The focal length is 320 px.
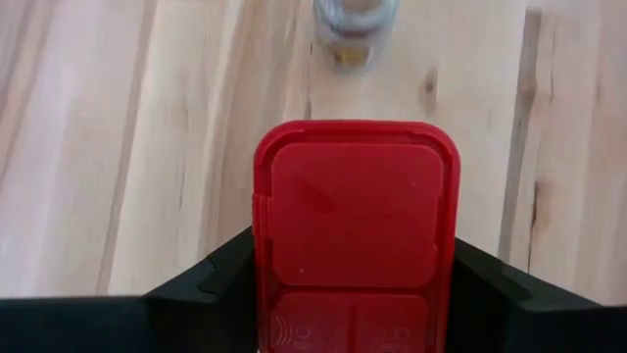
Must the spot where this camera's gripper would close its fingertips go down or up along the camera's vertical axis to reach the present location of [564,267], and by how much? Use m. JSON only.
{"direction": "down", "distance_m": 0.032}

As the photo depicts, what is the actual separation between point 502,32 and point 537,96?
0.141 feet

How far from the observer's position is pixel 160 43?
19.3 cm

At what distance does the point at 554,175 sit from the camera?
0.593ft

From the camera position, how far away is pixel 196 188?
18.7 centimetres

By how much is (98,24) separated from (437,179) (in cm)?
22.5

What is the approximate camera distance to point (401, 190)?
0.070 m

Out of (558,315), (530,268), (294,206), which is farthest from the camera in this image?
(530,268)

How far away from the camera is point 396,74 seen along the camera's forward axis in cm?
18.7

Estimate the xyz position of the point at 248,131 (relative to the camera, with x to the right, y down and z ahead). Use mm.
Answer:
(-39, -28, 188)

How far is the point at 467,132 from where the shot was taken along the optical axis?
7.24 inches

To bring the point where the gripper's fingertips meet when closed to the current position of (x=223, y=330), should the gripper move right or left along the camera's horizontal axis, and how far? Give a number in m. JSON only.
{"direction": "left", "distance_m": 0.028}

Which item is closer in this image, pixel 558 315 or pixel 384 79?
pixel 558 315

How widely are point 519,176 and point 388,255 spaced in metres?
0.150

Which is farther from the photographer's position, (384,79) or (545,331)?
(384,79)

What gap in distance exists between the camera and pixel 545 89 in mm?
184

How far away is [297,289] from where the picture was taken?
75mm

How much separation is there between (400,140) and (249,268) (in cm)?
4.5

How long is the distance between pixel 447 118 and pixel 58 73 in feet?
0.781

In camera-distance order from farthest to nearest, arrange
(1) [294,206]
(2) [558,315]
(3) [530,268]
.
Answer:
(3) [530,268]
(1) [294,206]
(2) [558,315]

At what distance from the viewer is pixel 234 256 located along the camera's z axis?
0.075 meters

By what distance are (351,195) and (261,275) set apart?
29 mm

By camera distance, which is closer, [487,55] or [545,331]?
[545,331]

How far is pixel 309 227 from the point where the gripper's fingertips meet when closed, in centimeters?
3.9

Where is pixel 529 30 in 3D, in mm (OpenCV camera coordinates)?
(127, -87, 186)

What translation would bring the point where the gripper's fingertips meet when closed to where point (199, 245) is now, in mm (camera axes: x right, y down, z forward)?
(-78, 21, 76)

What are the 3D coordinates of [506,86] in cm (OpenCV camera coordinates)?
(11.2, -5.4, 18.4)
